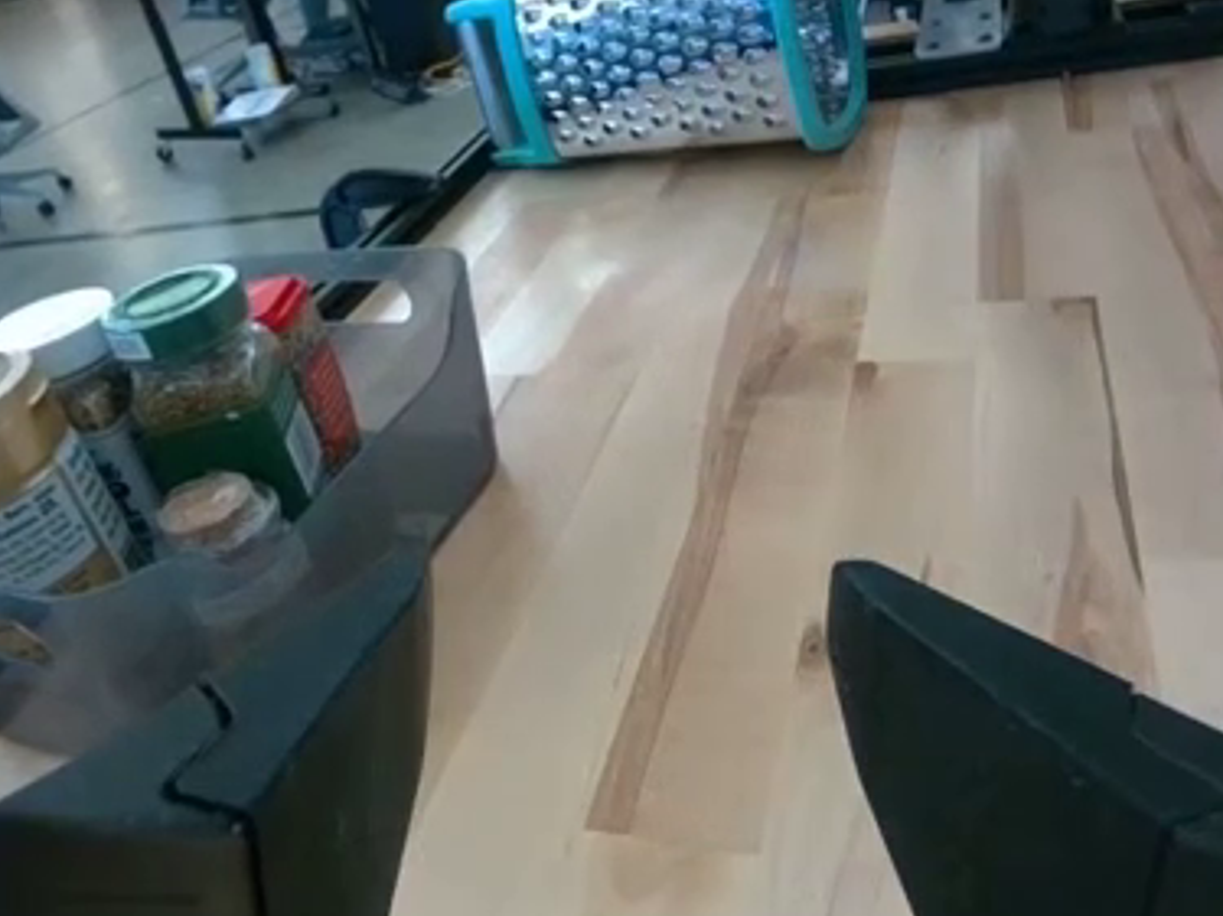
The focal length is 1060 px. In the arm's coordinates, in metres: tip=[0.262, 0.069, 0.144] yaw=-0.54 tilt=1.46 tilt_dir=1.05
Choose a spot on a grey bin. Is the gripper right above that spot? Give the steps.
Grey bin: pixel (138, 523)
Going straight down, the gripper lands: below the picture
Gap right in the picture ≈ -0.162 m
Gap up in the picture ≈ 0.200 m
Picture right, in the arm's axes = (cos(yaw), sin(yaw)) = (cos(-0.54), sin(-0.54)) = (0.858, -0.514)
Picture up, in the arm's axes = (-sin(yaw), cos(yaw)) = (0.514, 0.858)
Move = gap right × picture right + gap up × picture up = -0.162 × (0.858, -0.514) + 0.200 × (0.514, 0.858) = (-0.036, 0.255) m
Target = tip + move = (0.262, 0.069) + (-0.036, 0.255) = (0.226, 0.324) m
Length of the move = √((-0.036)² + 0.255²) = 0.258 m
Lined up (within 0.02 m)? 0.258 ≥ 0.02, so no
